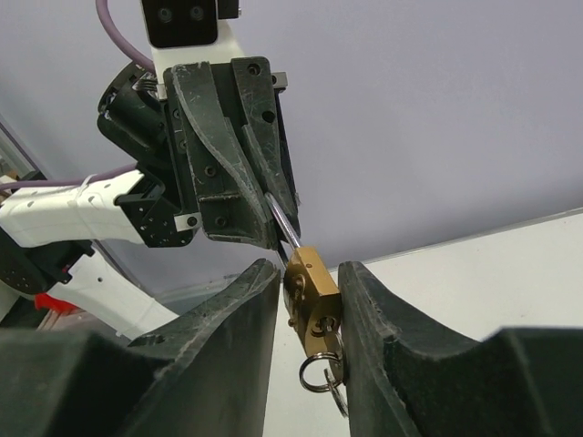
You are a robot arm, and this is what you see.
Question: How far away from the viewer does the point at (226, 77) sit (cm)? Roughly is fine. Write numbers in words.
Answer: Twenty-three centimetres

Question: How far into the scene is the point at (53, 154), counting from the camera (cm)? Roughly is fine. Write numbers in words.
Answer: Seventy-two centimetres

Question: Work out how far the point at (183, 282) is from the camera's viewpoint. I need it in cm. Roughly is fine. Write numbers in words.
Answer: Ninety-three centimetres

